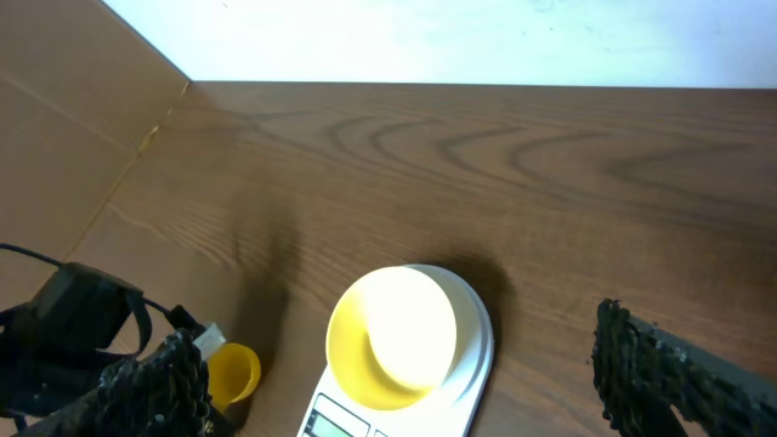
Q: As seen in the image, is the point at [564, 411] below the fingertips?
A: Yep.
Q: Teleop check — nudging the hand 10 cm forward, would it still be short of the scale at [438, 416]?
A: yep
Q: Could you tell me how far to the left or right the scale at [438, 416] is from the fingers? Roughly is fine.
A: The off-center distance of the scale at [438, 416] from the gripper centerline is 2 in to the right.
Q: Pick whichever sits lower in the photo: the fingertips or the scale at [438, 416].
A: In the photo, the scale at [438, 416] appears lower than the fingertips.
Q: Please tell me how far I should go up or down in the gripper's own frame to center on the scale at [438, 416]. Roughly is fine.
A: The up/down offset of the scale at [438, 416] from the tool axis, in the gripper's own frame, is 9 in down.
